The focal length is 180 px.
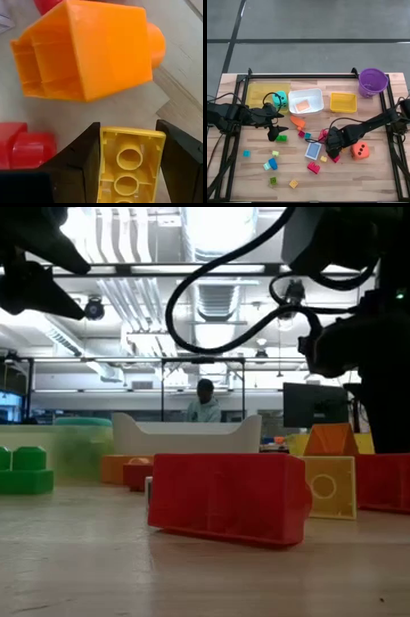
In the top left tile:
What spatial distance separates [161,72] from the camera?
0.11 meters

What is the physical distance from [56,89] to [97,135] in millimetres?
28

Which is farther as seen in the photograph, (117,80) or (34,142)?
(34,142)

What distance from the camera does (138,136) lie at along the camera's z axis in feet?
0.30

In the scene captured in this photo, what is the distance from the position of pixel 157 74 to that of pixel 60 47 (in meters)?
0.07

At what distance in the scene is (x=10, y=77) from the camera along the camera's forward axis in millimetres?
120

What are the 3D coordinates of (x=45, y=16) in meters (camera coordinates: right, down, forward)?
(-0.019, -0.030, 0.065)

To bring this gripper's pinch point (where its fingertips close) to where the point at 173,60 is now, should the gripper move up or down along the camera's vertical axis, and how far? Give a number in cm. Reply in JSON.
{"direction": "up", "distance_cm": 4.3}

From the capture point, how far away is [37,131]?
127 mm

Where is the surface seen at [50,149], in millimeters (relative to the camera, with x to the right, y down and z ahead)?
(-29, 28, 109)

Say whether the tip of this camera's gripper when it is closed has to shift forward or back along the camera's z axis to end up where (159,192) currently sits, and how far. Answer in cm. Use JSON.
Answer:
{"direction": "forward", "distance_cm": 2.3}

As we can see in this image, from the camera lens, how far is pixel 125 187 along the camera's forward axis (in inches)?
3.77

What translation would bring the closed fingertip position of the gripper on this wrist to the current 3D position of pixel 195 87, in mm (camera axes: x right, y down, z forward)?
(41, -27, 4)

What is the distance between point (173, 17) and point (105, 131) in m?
0.08

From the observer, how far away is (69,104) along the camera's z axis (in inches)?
4.77

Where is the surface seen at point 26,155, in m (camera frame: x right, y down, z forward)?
(-0.041, 0.029, 0.103)

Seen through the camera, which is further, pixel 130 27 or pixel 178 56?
pixel 178 56

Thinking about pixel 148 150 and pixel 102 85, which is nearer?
pixel 102 85

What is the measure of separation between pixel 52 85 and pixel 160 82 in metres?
0.07

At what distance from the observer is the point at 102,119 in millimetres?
122

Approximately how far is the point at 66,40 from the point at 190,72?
83 millimetres

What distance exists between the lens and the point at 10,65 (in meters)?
0.12

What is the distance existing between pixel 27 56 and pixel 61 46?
37 mm

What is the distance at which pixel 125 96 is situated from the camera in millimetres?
117

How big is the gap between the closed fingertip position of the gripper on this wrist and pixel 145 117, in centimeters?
1.7

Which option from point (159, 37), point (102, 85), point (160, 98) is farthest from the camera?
point (160, 98)

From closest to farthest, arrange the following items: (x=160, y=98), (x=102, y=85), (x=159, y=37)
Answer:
(x=102, y=85)
(x=159, y=37)
(x=160, y=98)
